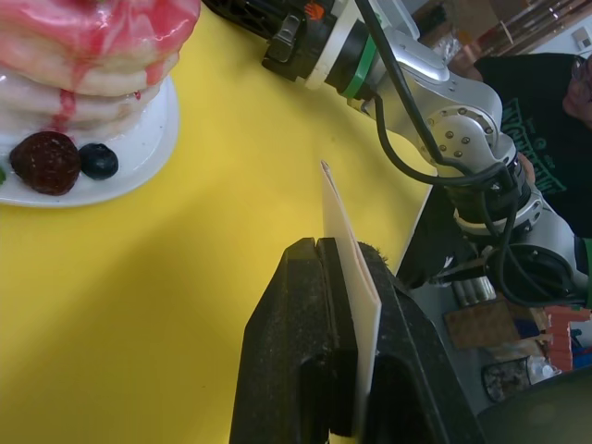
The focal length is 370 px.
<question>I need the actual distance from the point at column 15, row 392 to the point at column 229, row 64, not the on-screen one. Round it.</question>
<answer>~8 inches</answer>
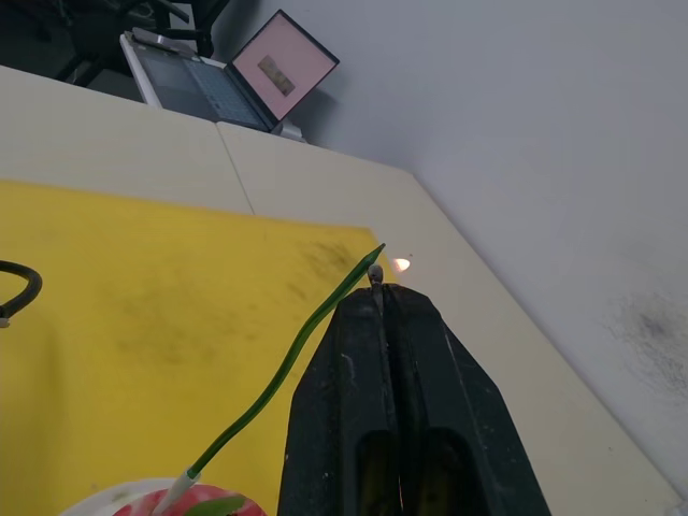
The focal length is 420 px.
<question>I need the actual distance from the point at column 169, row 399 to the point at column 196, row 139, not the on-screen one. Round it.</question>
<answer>~14 inches</answer>
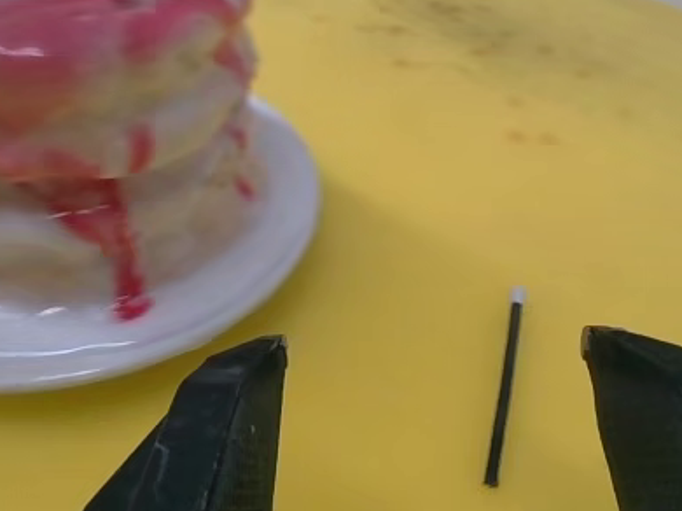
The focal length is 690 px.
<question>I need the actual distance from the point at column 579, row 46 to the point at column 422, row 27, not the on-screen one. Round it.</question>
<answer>~3 inches</answer>
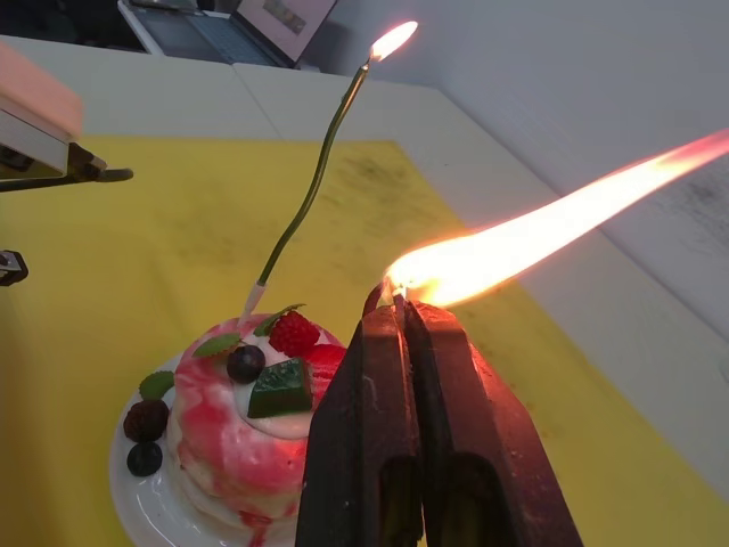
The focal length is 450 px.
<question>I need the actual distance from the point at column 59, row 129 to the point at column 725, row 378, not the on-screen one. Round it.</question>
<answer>~23 inches</answer>
